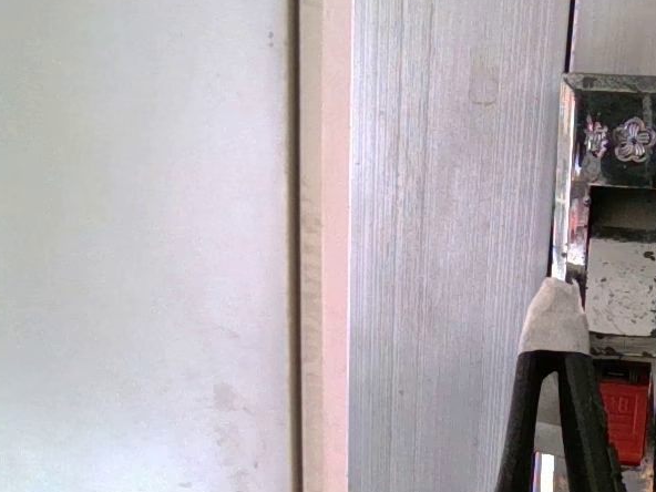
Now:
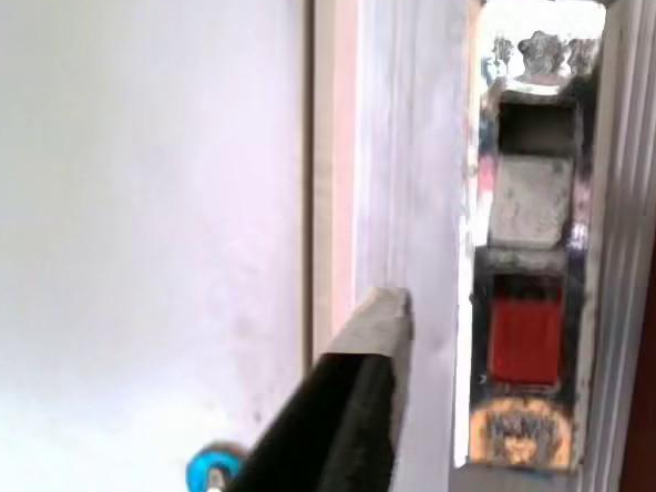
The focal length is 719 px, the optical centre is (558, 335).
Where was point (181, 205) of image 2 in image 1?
[152, 261]
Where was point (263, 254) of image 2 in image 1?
[244, 313]
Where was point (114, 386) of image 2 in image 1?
[79, 459]
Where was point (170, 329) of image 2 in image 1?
[140, 396]
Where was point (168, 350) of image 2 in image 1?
[139, 419]
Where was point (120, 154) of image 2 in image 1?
[83, 205]
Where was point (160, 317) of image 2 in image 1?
[129, 383]
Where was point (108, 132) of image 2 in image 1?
[69, 181]
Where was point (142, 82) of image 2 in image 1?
[107, 126]
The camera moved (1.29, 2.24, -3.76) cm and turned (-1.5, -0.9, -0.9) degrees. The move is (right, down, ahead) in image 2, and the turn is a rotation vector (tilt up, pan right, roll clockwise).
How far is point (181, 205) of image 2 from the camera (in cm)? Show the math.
In image 1: (152, 261)
Lens distortion: small
With the camera's turn undone = (152, 261) rotated by (1.5, 0.9, 0.9) degrees = (167, 236)
Shift in y = 236 - 205 = 31 px
Pixels from centre = 236 - 335 = -99 px
Depth = (focal length × move down - pixels from centre × move ahead) / shift = (719 × 2.24 - (-99) × (-3.76)) / 31 = (1610.56 - 372.24) / 31 = 1238.32 / 31 = 39.9 cm
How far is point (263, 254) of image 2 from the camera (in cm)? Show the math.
In image 1: (244, 313)
Lens distortion: small
With the camera's turn undone = (244, 313) rotated by (1.5, 0.9, 0.9) degrees = (258, 290)
Shift in y = 290 - 254 = 36 px
Pixels from centre = 290 - 335 = -45 px
Depth = (focal length × move down - pixels from centre × move ahead) / shift = (719 × 2.24 - (-45) × (-3.76)) / 36 = (1610.56 - 169.2) / 36 = 1441.36 / 36 = 40.0 cm
